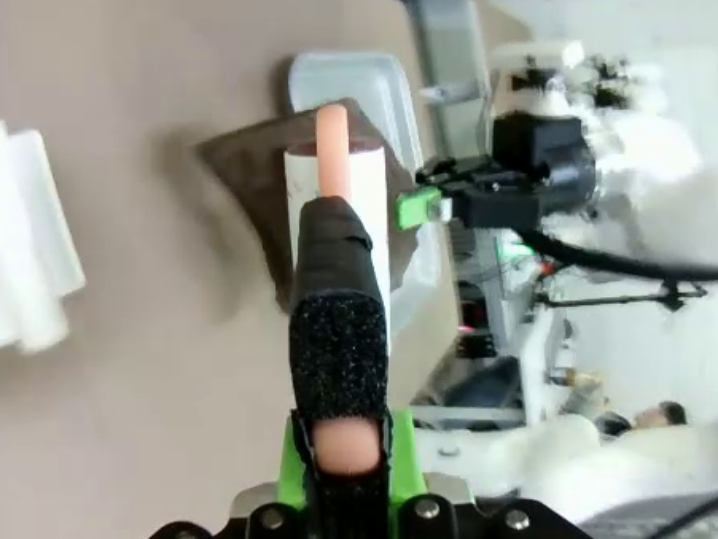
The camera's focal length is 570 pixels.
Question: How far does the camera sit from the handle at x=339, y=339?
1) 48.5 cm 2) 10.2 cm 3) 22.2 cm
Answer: 2)

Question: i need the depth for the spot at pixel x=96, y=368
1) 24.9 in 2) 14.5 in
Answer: 2)

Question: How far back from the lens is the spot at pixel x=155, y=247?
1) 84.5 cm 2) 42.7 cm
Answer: 2)

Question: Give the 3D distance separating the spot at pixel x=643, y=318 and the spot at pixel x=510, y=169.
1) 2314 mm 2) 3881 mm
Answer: 2)

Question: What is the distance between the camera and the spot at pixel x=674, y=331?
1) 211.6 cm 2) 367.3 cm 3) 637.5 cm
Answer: 2)

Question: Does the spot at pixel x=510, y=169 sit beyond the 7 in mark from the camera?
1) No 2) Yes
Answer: 2)

